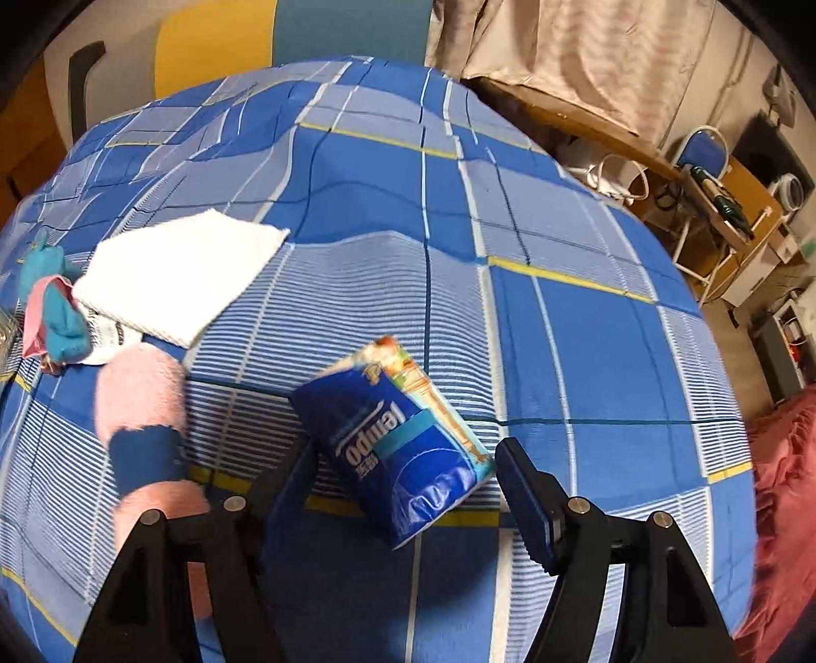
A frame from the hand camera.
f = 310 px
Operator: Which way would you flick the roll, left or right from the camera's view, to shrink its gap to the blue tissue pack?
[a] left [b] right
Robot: b
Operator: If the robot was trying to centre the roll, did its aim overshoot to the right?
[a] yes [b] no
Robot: a
